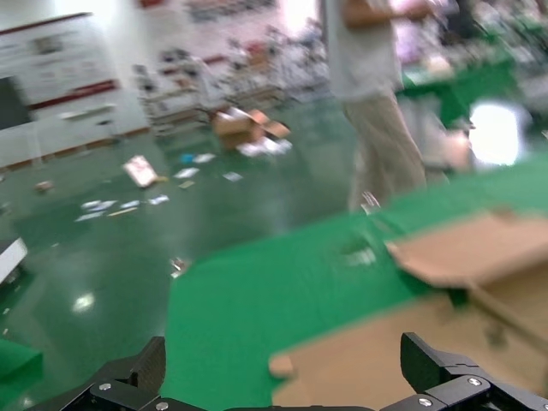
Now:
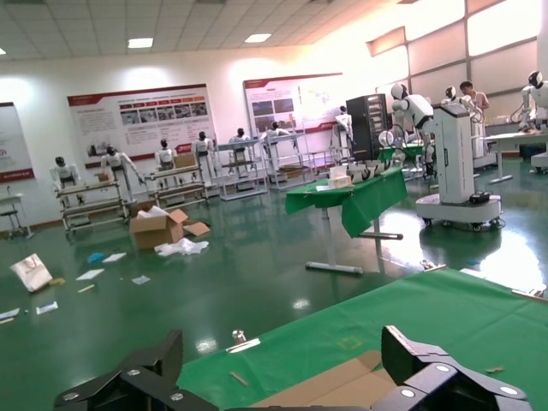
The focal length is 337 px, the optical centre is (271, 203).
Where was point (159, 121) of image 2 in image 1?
[228, 18]
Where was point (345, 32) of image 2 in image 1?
out of view
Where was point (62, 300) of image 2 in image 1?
[169, 194]
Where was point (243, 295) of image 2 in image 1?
[331, 190]
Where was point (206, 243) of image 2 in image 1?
[289, 143]
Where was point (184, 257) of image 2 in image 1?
[269, 157]
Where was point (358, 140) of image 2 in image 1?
[452, 27]
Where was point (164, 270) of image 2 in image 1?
[251, 168]
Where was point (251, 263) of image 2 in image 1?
[335, 161]
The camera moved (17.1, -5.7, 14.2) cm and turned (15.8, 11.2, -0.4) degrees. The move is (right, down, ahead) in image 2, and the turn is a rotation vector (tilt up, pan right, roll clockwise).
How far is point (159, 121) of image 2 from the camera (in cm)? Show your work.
In image 1: (228, 18)
Lens distortion: small
Without the rotation = (228, 18) rotated by (-15.8, -11.2, 0.4) degrees = (167, 120)
Disparity in x = 167 - 159 = 8 px, too small to triangulate
Estimated depth ≈ 782.1 cm
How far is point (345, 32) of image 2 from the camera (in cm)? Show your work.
In image 1: out of view, so can't triangulate
Estimated depth ≈ 843.9 cm
